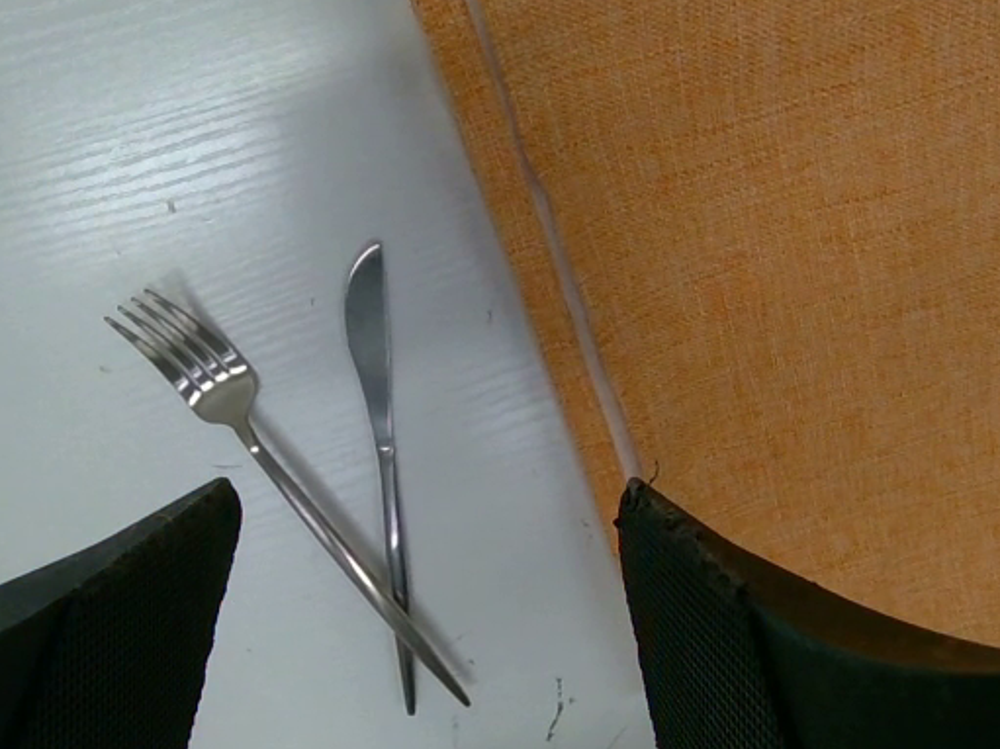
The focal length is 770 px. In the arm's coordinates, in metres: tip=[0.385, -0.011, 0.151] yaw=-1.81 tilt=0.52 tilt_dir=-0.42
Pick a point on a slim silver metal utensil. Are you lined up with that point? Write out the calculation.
Slim silver metal utensil: pixel (364, 290)
Going straight down, the gripper lands at: (400, 310)
Gap right in the picture ≈ -0.013 m
Gap up in the picture ≈ 0.008 m
Picture right, in the arm's axes = (cos(yaw), sin(yaw)) = (cos(-1.81), sin(-1.81)) = (-0.237, -0.972)
Picture up, in the arm's axes = (-sin(yaw), cos(yaw)) = (0.972, -0.237)
Move = gap right · picture right + gap up · picture up = -0.013 · (-0.237, -0.972) + 0.008 · (0.972, -0.237) = (0.011, 0.011) m
Goal = tip + move = (0.385, -0.011) + (0.011, 0.011) = (0.396, 0.000) m
Distance to move = √(0.011² + 0.011²) = 0.016 m
Lined up (within 0.02 m)? 0.016 < 0.02, so yes
